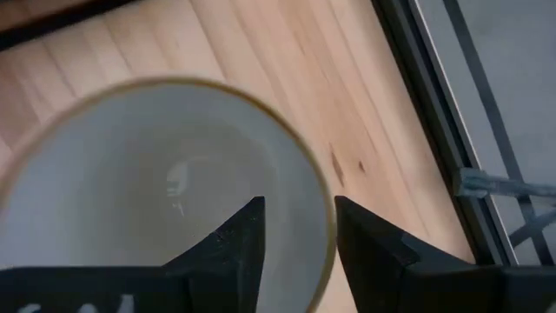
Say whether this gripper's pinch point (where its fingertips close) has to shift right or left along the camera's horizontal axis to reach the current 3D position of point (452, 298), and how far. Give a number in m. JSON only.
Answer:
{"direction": "right", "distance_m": 0.018}

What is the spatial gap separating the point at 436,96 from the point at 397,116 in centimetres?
3.7

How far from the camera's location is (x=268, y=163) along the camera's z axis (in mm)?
221

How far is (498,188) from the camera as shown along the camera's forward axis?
9.44 inches

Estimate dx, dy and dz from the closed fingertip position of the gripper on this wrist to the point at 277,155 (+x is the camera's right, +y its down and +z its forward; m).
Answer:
(-0.009, -0.021, 0.113)

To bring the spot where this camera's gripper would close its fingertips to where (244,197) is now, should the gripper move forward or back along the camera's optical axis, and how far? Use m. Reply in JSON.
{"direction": "forward", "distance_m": 0.110}

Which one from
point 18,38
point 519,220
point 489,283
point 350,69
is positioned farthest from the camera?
point 519,220

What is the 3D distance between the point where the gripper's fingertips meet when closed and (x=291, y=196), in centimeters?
11.8

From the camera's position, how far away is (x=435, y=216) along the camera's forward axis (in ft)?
0.84

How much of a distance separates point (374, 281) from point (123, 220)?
0.18m

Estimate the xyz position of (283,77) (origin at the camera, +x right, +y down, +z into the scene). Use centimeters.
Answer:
(0.6, -6.3, 22.2)

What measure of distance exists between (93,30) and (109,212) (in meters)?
0.12

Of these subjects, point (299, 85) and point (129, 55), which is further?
point (299, 85)

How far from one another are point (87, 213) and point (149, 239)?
1.77 inches

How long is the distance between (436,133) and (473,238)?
10.7 centimetres

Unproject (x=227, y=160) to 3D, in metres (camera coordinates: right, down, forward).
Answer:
(-0.037, 0.002, 0.215)

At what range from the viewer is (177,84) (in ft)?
0.67

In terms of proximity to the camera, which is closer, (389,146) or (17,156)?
(17,156)

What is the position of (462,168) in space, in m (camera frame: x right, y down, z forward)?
(0.153, 0.008, 0.230)

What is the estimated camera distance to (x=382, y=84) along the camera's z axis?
0.24 meters

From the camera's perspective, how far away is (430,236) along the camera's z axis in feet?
0.84

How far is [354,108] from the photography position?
0.24 metres

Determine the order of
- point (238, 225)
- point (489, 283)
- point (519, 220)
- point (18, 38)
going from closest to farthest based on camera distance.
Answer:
point (489, 283)
point (238, 225)
point (18, 38)
point (519, 220)

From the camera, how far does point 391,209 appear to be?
0.25 metres

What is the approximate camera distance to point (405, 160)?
0.815 ft

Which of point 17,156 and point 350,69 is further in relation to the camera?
point 350,69

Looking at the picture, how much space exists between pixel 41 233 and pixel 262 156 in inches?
6.16
